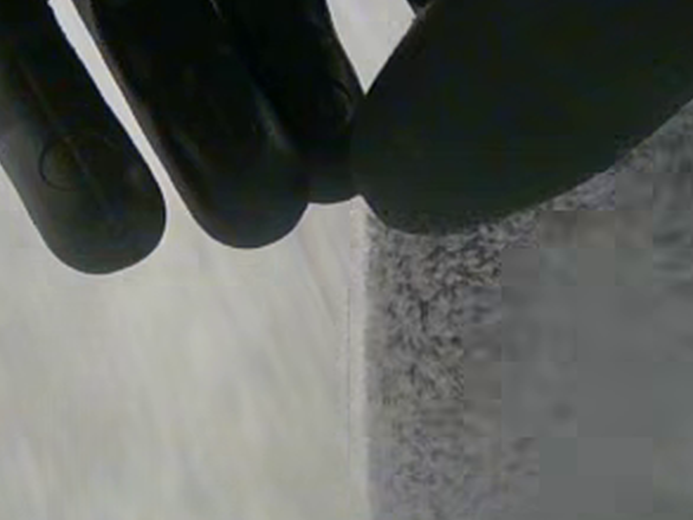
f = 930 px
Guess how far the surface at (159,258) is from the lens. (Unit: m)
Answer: 0.644 m
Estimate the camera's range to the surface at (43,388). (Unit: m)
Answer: 0.603 m
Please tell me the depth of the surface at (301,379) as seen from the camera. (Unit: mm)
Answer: 622 mm
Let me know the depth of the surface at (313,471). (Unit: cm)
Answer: 60.0 cm
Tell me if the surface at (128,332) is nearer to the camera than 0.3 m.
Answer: no
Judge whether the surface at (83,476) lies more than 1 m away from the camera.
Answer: no
